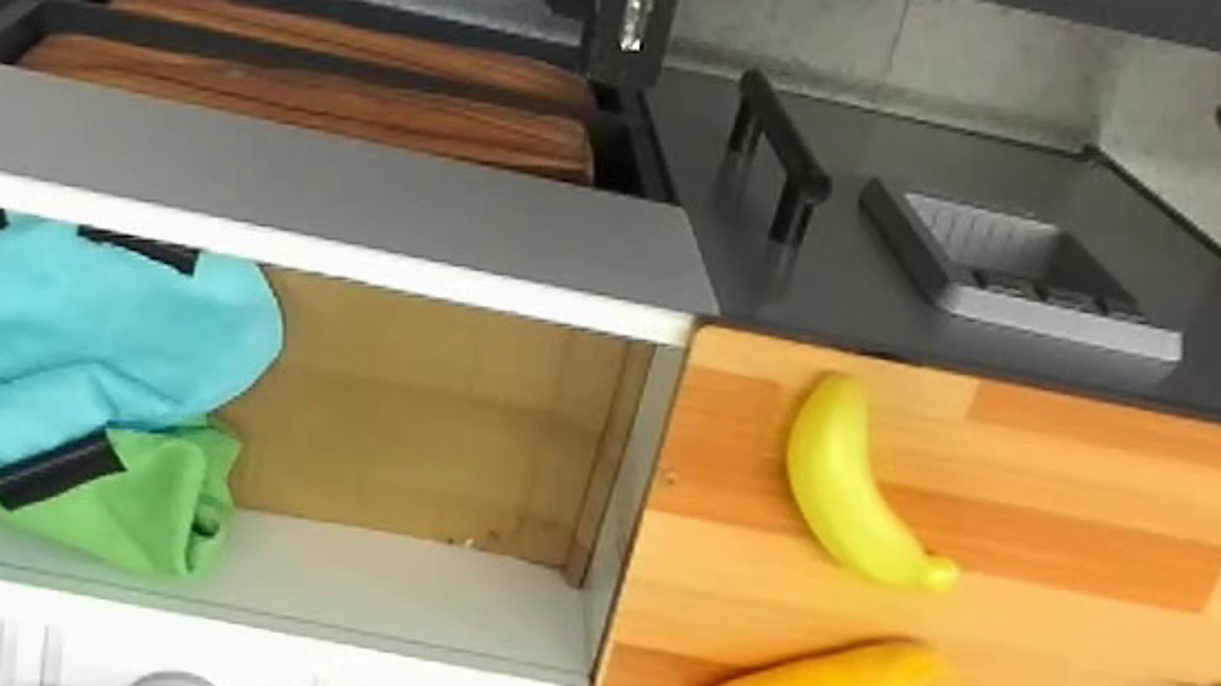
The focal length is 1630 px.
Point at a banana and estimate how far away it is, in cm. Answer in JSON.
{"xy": [840, 487], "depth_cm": 62.7}
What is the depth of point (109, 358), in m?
0.69
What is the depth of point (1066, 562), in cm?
64.9
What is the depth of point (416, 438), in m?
0.76
